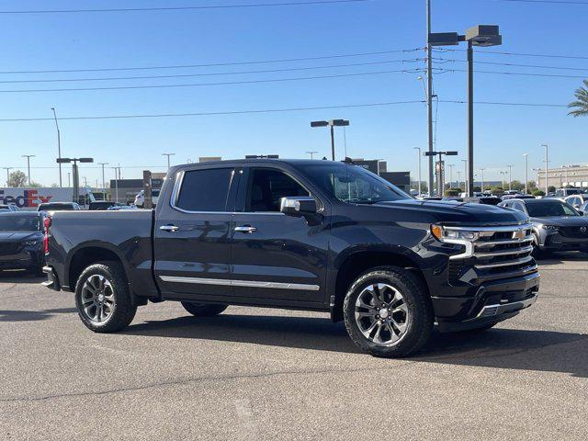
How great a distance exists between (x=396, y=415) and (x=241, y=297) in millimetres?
2741

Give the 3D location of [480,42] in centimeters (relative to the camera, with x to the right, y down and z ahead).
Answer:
(620, -593, 2177)

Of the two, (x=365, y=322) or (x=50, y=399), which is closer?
(x=50, y=399)

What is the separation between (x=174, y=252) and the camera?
24.7 feet

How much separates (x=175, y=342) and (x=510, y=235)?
3.90m

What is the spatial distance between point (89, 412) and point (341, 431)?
1.98 metres

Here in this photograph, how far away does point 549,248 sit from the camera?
16.2 metres

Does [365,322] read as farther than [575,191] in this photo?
No

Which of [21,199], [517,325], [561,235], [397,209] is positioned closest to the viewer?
[397,209]

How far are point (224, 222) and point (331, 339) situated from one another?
182 centimetres

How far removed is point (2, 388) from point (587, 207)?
22.8 metres

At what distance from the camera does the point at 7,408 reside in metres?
5.23

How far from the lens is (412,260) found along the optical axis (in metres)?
6.24

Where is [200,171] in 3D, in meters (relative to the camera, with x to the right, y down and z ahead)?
(-1.11, -0.58, 7.75)

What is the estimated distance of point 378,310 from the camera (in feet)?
21.2

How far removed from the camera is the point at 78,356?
6.93m

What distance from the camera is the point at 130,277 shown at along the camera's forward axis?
7.89 m

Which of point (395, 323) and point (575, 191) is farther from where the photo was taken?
point (575, 191)

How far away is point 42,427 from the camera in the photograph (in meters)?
4.77

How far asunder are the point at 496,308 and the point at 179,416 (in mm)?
3138

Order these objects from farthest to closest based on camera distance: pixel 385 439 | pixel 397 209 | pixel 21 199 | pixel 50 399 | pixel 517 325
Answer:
pixel 21 199 > pixel 517 325 > pixel 397 209 > pixel 50 399 > pixel 385 439

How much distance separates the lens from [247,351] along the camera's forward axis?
7000mm

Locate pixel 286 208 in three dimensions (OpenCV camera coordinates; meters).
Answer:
(-0.08, -0.13, 6.62)
